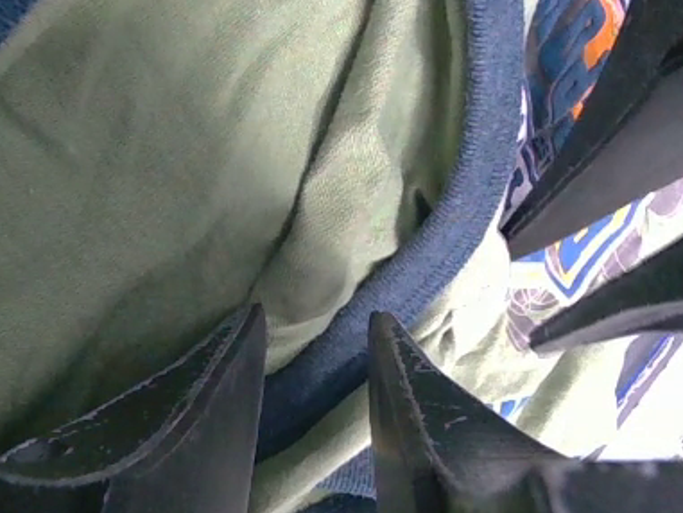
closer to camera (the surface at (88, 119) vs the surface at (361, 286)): surface at (88, 119)
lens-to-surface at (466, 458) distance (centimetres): 7
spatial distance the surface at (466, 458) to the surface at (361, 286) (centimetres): 9
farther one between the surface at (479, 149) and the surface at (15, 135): surface at (479, 149)
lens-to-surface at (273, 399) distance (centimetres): 16
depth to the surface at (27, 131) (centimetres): 9
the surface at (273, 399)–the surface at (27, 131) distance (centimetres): 9
